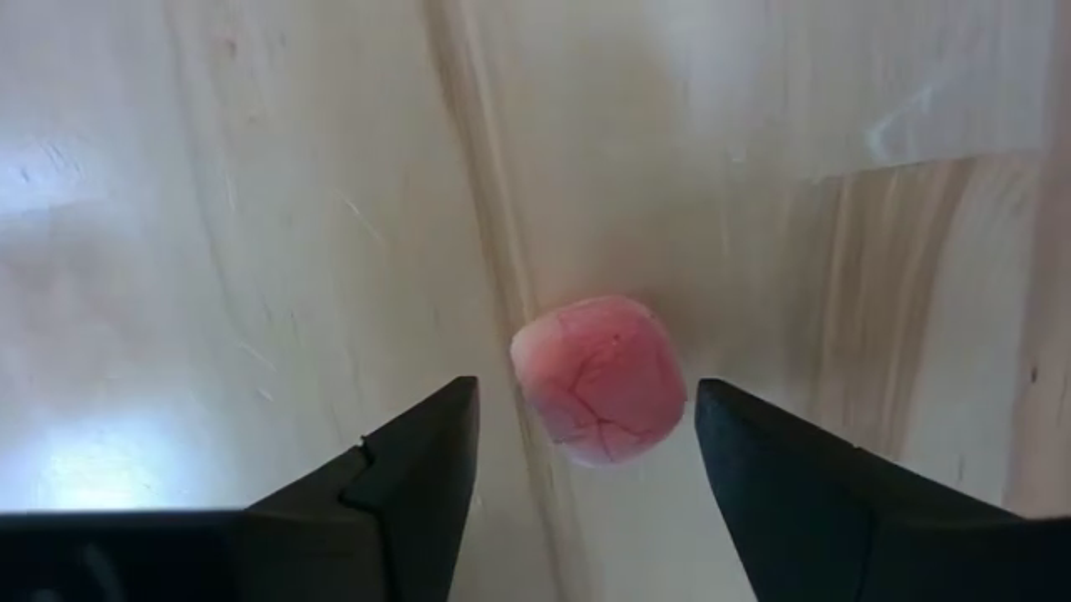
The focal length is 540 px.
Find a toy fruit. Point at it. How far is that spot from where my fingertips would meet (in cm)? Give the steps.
Where the fingertips would meet: pixel (590, 401), depth ≈ 11.0 cm
Toy fruit: pixel (598, 380), depth ≈ 9.2 cm
Ahead = object depth - fingertip depth = 9.2 - 11.0 = -1.8 cm
Right of the fingertips ≈ 0.0 cm
Down from the fingertips ≈ -0.7 cm
Total distance = sqrt(ahead^2 + right^2 + down^2) = sqrt((-1.8)^2 + 0.0^2 + (-0.7)^2) = 1.9 cm
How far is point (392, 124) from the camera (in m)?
0.13
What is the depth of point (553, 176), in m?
0.13
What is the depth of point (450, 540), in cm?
8.5
